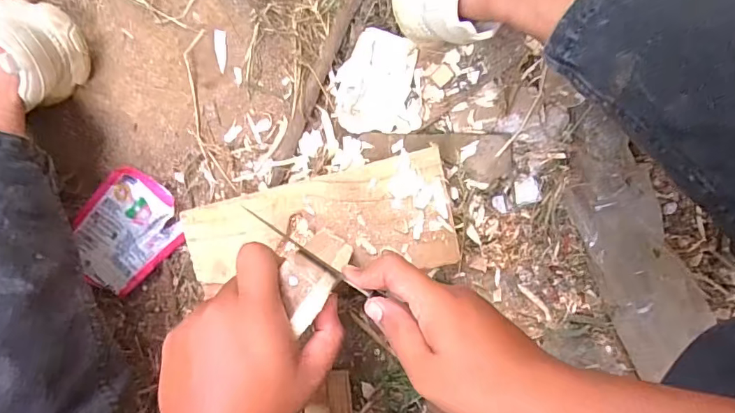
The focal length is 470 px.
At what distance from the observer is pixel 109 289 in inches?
21.11

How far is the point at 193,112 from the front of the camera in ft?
1.679

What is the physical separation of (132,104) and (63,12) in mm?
104

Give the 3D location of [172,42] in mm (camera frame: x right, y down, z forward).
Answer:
(-206, -173, 495)

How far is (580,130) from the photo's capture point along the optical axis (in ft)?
1.576

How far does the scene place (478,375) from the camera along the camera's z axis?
27.5 cm

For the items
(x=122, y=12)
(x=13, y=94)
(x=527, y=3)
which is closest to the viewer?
(x=527, y=3)

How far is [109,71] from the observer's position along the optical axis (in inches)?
19.57

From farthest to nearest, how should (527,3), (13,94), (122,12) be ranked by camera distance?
(122,12), (13,94), (527,3)

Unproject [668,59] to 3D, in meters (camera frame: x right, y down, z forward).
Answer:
(0.196, -0.096, 0.305)

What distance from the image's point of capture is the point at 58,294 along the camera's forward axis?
37.3 centimetres

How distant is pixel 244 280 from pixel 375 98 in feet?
0.916

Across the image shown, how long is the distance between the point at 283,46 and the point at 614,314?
1.511ft

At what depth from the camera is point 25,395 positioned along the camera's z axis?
322 millimetres

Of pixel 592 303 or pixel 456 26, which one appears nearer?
pixel 456 26

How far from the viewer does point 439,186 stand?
0.458m

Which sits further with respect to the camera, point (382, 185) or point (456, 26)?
point (382, 185)

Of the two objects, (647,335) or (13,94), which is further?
(647,335)

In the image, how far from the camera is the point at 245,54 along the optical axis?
20.05 inches

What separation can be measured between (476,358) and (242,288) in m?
0.151

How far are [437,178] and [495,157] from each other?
8.4 centimetres

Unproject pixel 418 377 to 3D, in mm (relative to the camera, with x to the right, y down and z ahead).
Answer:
(31, 106, 290)

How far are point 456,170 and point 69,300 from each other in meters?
0.380
